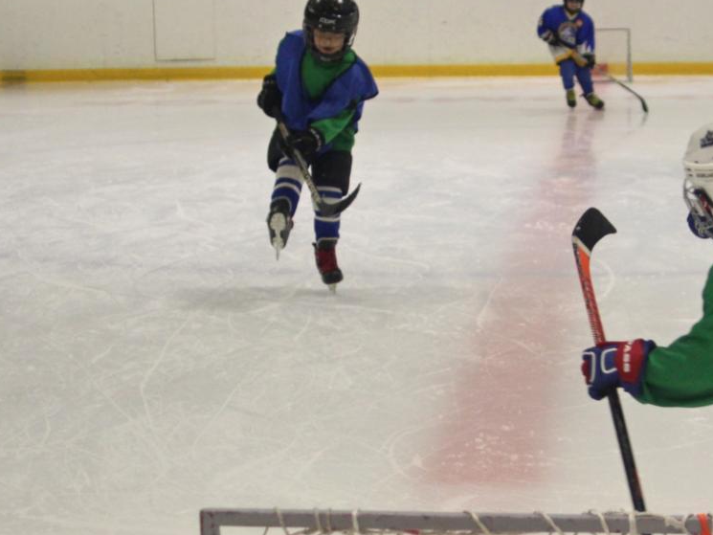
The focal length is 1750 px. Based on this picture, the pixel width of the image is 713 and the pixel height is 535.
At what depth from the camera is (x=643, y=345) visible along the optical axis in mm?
2578

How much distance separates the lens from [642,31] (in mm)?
14996

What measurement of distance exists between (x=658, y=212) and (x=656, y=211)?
1.0 inches

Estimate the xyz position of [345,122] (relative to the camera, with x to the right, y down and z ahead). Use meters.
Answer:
(-0.03, -0.47, 5.85)

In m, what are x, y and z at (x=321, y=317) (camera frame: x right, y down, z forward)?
(-0.11, 0.15, 5.36)

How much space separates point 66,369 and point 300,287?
1243 mm

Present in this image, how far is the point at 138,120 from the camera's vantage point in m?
11.5

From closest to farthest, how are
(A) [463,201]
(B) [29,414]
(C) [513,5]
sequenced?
(B) [29,414], (A) [463,201], (C) [513,5]

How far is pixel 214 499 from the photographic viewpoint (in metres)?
3.62

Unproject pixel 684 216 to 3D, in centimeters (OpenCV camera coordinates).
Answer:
(135, -21, 715)

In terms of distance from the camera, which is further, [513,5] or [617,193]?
[513,5]

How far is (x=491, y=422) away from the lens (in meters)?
4.12

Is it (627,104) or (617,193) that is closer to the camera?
(617,193)

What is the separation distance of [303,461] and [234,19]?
11629 mm

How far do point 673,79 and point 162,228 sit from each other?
815cm

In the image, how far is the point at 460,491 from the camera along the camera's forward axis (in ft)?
11.8

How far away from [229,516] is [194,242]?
5.04 metres

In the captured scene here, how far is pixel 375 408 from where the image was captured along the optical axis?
4.28 meters

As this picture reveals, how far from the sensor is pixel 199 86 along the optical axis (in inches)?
569

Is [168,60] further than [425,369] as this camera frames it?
Yes

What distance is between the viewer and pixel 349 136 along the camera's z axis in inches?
232

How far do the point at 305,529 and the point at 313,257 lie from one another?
473 centimetres

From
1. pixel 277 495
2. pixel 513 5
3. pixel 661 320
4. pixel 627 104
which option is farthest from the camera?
pixel 513 5
